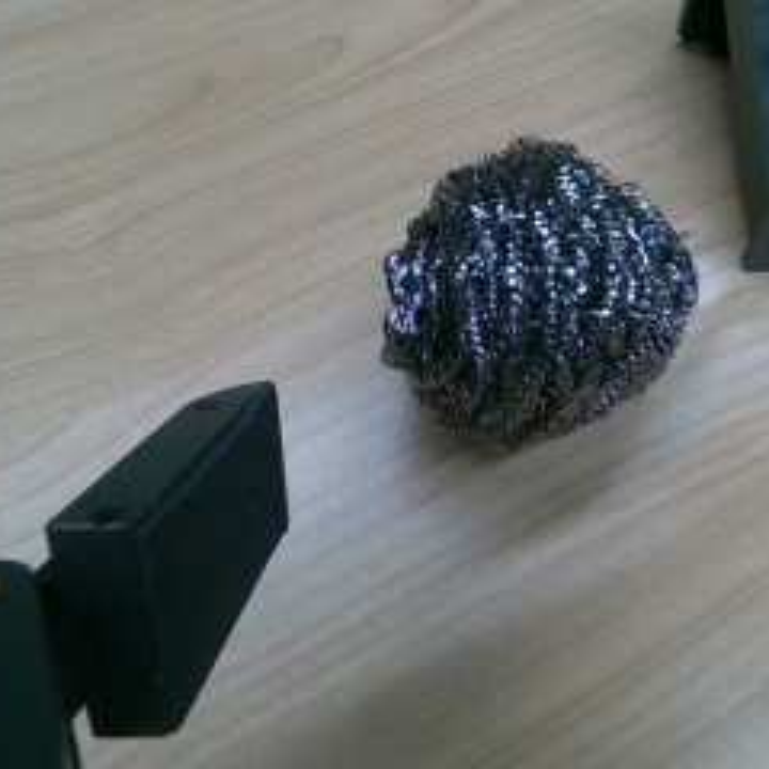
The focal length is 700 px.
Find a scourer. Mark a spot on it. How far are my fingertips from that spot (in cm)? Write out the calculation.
Where the fingertips would meet: at (543, 431), depth ≈ 11.4 cm
Scourer: at (539, 289), depth ≈ 12.3 cm
Forward = object depth - fingertip depth = 12.3 - 11.4 = 0.9 cm
Right of the fingertips ≈ 0.0 cm
Down from the fingertips ≈ -2.4 cm
Total distance = √(forward² + right² + down²) = √(0.9² + 0.0² + (-2.4)²) = 2.6 cm
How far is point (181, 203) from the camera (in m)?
0.19
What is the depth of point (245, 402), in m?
0.09
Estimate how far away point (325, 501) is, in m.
0.15
